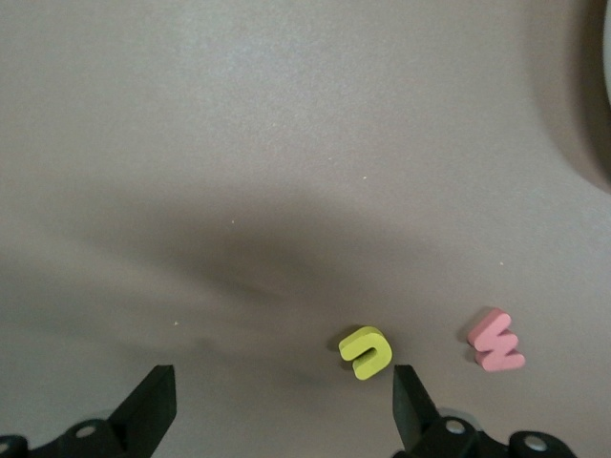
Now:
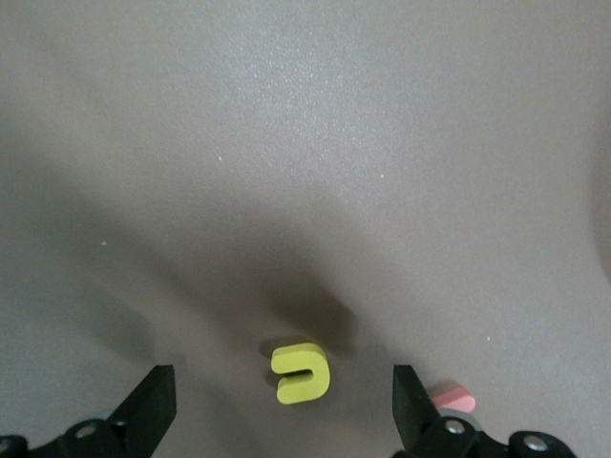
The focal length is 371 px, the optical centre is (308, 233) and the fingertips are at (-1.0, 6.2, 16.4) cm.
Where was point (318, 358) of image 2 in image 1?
[376, 336]
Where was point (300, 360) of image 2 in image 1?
[362, 343]
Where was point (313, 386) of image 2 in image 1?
[380, 358]
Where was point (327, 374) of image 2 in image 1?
[387, 345]
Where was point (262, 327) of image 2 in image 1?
[322, 331]
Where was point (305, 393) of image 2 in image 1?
[376, 366]
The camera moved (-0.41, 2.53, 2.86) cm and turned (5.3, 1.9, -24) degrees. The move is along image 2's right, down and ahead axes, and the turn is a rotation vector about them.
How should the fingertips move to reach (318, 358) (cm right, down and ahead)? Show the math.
In image 1: (376, 336)
Lens distortion: small
With the camera's turn undone = (376, 336) rotated by (-5.3, -1.9, 24) degrees = (309, 390)
Shift in y = 390 - 358 = 32 px
Pixels from centre = 390 - 233 = 157 px
Depth = (focal length * move down - pixels from centre * move ahead) / shift = (371 * 2.53 - 157 * 2.86) / 32 = (938.63 - 449.02) / 32 = 489.61 / 32 = 15.3 cm
Right of the camera = (x - centre x) * depth / focal length = (318 - 308) * 15.3 / 371 = 0.4 cm
Down from the camera = (y - centre y) * depth / focal length = (358 - 233) * 15.3 / 371 = 5.2 cm
From the fingertips = (right, down, depth) - fingertips = (0.4, 5.2, 15.3) - (-1.0, 6.2, 16.4) = (1.4, -1.0, -1.1) cm
Would closing now pinch that exact spot? maybe
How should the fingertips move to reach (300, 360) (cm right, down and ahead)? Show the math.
In image 1: (362, 343)
Lens distortion: small
With the camera's turn undone = (362, 343) rotated by (-5.3, -1.9, 24) degrees = (293, 391)
Shift in y = 391 - 360 = 31 px
Pixels from centre = 391 - 233 = 158 px
Depth = (focal length * move down - pixels from centre * move ahead) / shift = (371 * 2.53 - 158 * 2.86) / 31 = (938.63 - 451.88) / 31 = 486.75 / 31 = 15.7 cm
Right of the camera = (x - centre x) * depth / focal length = (300 - 308) * 15.7 / 371 = -0.3 cm
Down from the camera = (y - centre y) * depth / focal length = (360 - 233) * 15.7 / 371 = 5.4 cm
From the fingertips = (right, down, depth) - fingertips = (-0.3, 5.4, 15.7) - (-1.0, 6.2, 16.4) = (0.7, -0.8, -0.7) cm
Would closing now pinch that exact spot? yes
